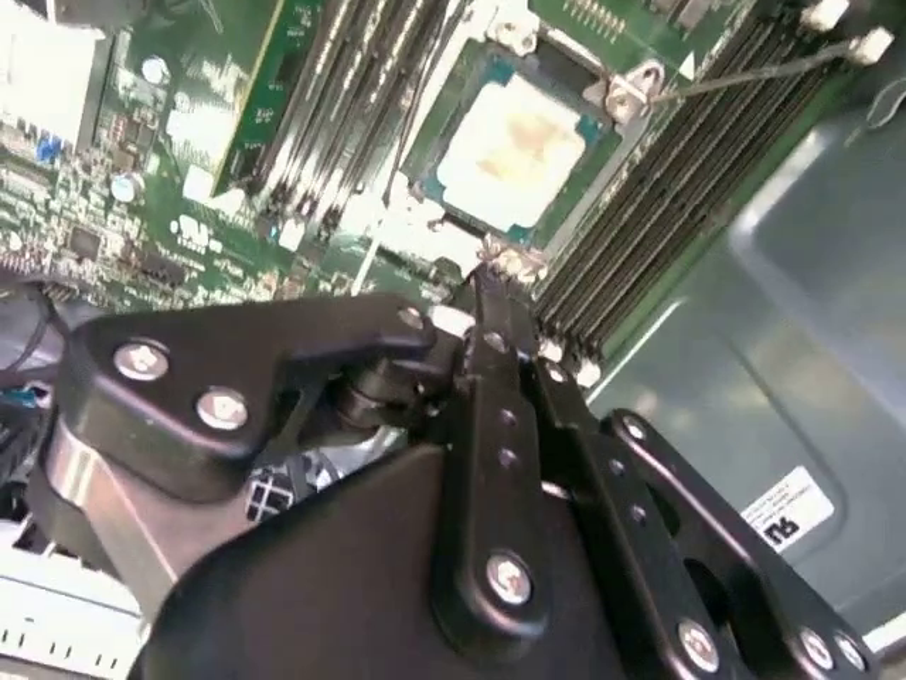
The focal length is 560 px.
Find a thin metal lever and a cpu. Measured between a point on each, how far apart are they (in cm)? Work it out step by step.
Thin metal lever: at (758, 74), depth: about 18.8 cm
Cpu: at (517, 135), depth: about 19.6 cm
Gap across the image: about 8.3 cm
Depth gap = 19.6 - 18.8 = 0.8 cm
Distance = sqrt(gap across the image^2 + depth gap^2) = sqrt(8.3^2 + 0.8^2) = 8.3 cm
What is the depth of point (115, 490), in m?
0.065
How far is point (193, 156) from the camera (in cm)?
20.6
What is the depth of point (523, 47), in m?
0.185
